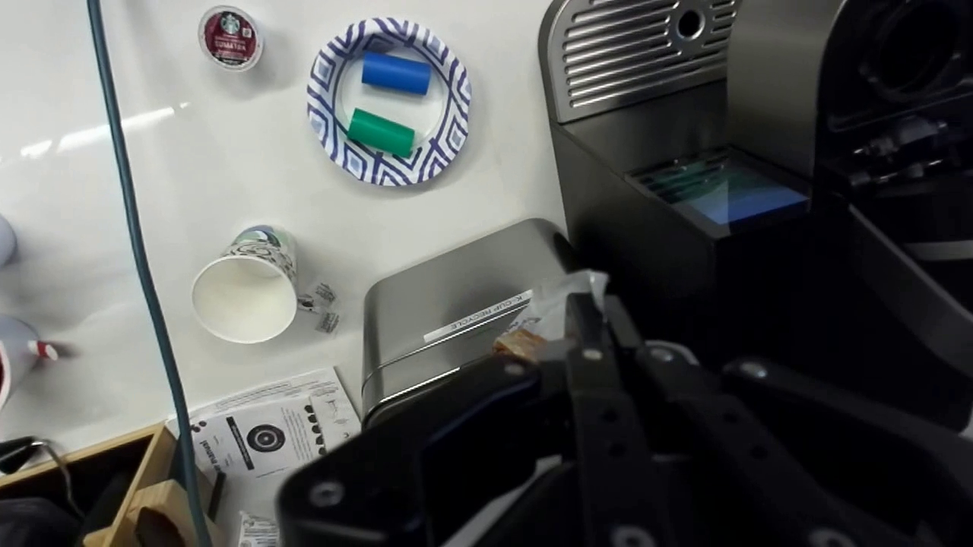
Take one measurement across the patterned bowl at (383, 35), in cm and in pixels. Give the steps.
Real size ≈ 14.7 cm
Edge pixels: (308, 102), (470, 102)
Size in the image = 470 − 308 = 162 px
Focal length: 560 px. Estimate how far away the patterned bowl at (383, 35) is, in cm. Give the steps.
Depth = focal length × real size ÷ size in the image = 560 × 14.7 ÷ 162 = 50.8 cm
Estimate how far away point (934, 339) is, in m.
0.28
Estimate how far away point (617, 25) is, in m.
0.52
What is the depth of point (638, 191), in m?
0.39
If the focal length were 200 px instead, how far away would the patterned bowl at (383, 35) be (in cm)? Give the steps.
Depth = focal length × real size ÷ size in the image = 200 × 14.7 ÷ 162 = 18.1 cm
